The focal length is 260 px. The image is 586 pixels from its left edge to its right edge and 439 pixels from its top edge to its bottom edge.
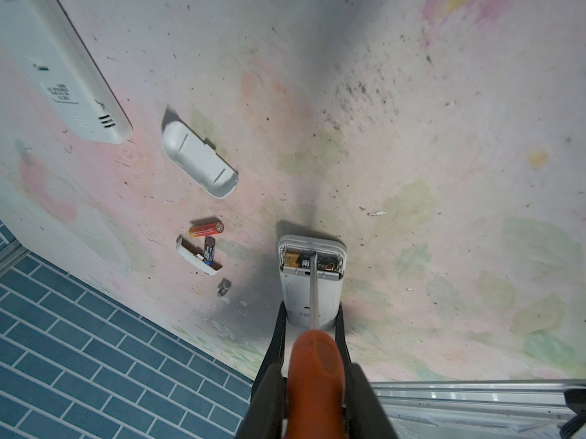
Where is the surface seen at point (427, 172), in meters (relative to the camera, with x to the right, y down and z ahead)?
(0.072, -0.023, 0.137)

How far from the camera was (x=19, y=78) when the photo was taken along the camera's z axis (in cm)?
23.1

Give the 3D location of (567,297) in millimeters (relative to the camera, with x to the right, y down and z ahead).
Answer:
(169, 45, 151)

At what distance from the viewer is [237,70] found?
14.5 centimetres

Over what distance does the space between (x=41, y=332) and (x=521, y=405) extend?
3.258 feet

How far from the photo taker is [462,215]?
14.5 centimetres

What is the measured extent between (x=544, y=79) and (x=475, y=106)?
0.02 meters

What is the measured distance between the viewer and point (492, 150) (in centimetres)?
11.6

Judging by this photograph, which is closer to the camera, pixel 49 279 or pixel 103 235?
pixel 103 235

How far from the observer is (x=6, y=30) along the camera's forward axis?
172mm

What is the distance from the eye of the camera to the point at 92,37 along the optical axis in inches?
6.73

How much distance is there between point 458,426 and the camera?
0.37m

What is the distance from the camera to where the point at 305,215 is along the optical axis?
0.20 meters

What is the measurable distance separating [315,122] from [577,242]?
5.81 inches

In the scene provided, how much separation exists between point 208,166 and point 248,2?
0.355 ft

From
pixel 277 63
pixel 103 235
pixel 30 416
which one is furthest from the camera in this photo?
pixel 30 416

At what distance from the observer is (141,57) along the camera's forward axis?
6.52 inches

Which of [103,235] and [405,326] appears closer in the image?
[405,326]

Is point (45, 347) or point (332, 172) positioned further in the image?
point (45, 347)

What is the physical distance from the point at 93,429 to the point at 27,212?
0.52 metres

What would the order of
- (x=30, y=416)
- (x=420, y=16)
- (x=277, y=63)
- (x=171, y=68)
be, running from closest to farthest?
(x=420, y=16) < (x=277, y=63) < (x=171, y=68) < (x=30, y=416)

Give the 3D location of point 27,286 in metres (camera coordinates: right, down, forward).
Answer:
(-0.691, 0.165, 0.744)

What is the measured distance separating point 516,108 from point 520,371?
236mm
